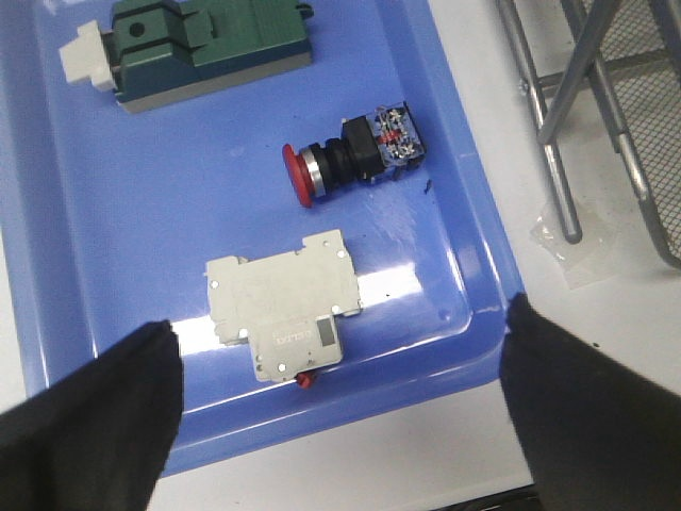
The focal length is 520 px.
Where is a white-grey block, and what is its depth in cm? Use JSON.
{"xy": [282, 303], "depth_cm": 27.0}
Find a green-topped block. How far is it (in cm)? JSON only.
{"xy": [203, 48], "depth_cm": 30.4}
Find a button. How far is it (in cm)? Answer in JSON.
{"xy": [351, 154], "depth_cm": 29.2}
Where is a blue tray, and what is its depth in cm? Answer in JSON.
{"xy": [86, 245], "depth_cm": 31.5}
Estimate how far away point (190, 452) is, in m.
0.270
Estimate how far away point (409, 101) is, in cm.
32.1
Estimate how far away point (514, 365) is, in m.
0.109
